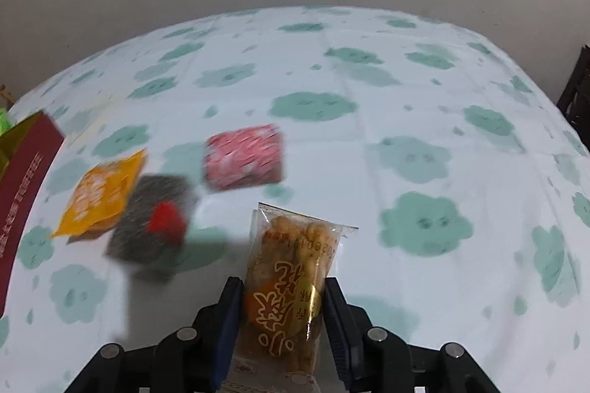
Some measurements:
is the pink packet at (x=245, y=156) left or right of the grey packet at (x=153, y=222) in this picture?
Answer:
right
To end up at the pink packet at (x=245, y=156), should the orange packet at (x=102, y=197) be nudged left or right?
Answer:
right
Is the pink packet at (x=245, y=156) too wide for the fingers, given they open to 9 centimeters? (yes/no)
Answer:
no
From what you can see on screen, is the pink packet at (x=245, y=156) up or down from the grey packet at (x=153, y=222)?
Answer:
up
